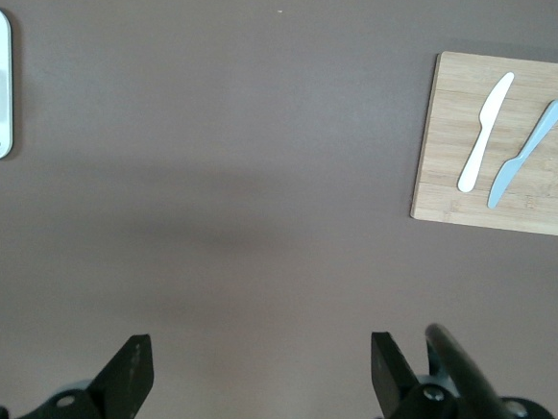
Operator: What's the camera depth reading for the surface at column 301, row 255?
(A) 1626 mm
(B) 341 mm
(C) 574 mm
(D) 966 mm
Robot: C
Operator: Estimate how far the surface at column 272, row 276 lies from the surface at column 445, row 232 in the physical scene.
(A) 469 mm
(B) 1395 mm
(C) 809 mm
(D) 272 mm
Robot: D
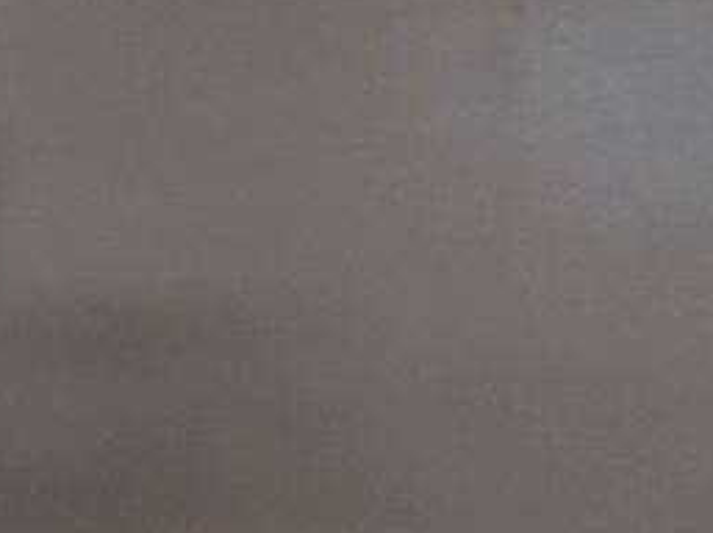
Operator: What's the camera depth reading for the surface at column 251, row 390?
(A) 831 mm
(B) 1663 mm
(C) 587 mm
(D) 1175 mm
Robot: C
Operator: Estimate how far the surface at column 123, row 129 lies from the surface at column 603, row 137 in the physical scene.
(A) 939 mm
(B) 487 mm
(C) 1808 mm
(D) 253 mm
Robot: D
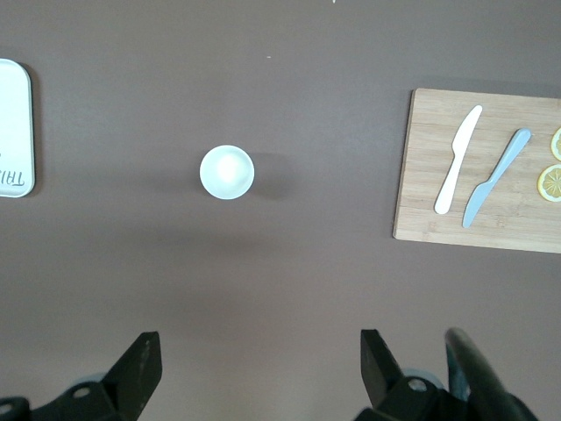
Operator: What's the camera depth reading for the surface at column 125, row 206?
(A) 572 mm
(B) 294 mm
Robot: A
Operator: Estimate how far the surface at column 485, row 340 lies from the surface at column 270, row 52 in the physical scene.
(A) 921 mm
(B) 606 mm
Robot: B
